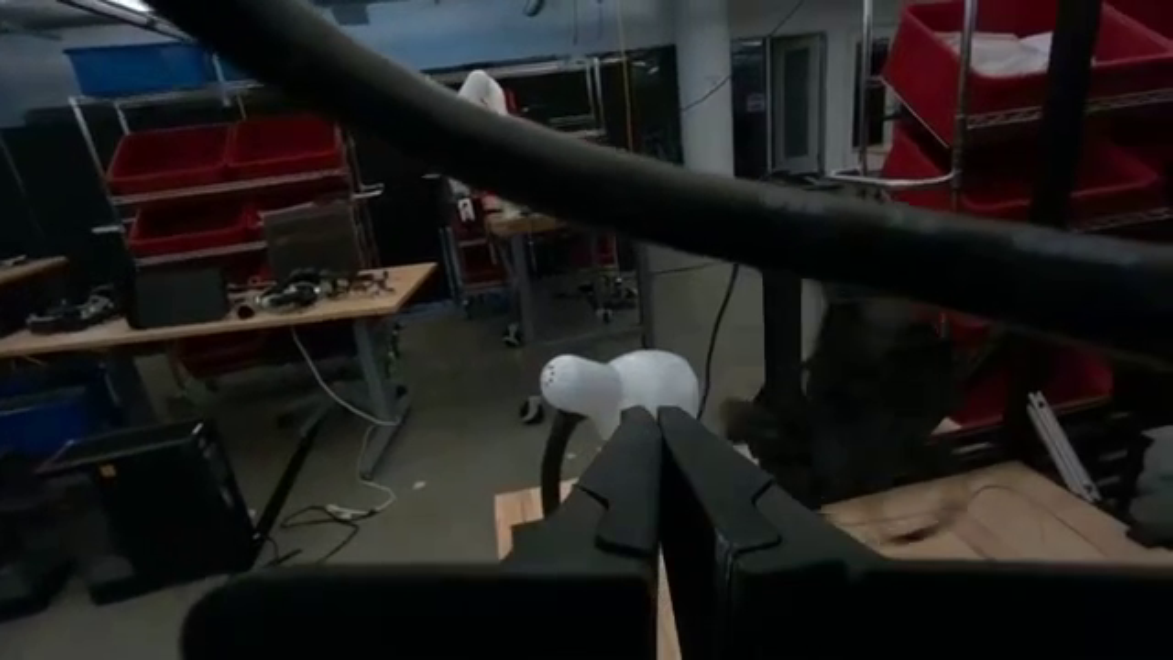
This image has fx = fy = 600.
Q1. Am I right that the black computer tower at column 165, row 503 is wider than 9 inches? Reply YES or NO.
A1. YES.

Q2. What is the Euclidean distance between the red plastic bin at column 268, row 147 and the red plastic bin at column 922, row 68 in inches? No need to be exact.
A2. ~127 inches.

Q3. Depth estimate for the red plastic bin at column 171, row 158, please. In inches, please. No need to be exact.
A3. ~129 inches.

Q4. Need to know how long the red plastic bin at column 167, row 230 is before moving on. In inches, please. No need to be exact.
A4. ~24 inches.

